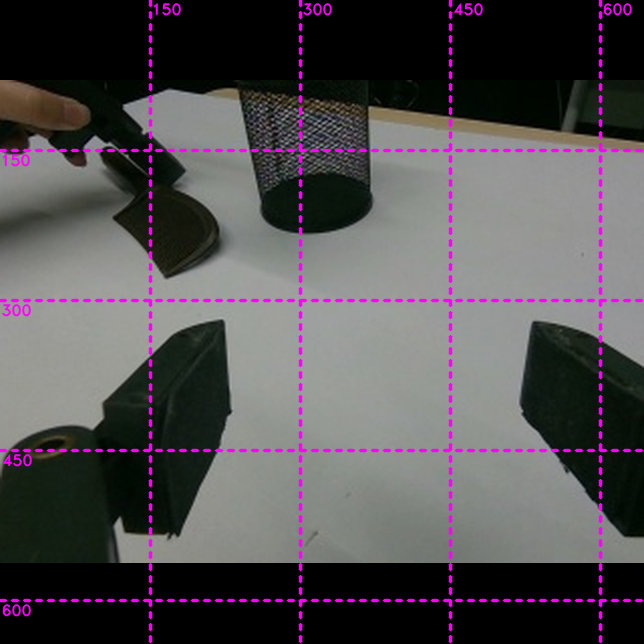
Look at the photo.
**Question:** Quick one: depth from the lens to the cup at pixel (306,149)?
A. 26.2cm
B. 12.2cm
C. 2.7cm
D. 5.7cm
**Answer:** A. 26.2cm

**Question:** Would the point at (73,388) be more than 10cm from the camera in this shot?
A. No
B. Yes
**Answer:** B. Yes

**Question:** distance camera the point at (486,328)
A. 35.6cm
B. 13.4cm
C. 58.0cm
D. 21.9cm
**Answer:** D. 21.9cm

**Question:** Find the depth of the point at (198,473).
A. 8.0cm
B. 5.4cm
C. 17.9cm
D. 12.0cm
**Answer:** A. 8.0cm

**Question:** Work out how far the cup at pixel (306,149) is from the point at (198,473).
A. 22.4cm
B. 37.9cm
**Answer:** A. 22.4cm

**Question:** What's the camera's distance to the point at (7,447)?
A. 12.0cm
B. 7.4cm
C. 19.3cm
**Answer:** C. 19.3cm

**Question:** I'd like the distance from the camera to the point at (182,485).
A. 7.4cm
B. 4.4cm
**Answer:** A. 7.4cm

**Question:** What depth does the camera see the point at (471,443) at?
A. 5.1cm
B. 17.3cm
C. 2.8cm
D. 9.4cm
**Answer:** B. 17.3cm

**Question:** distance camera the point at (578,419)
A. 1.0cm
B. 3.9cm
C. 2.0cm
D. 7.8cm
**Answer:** D. 7.8cm

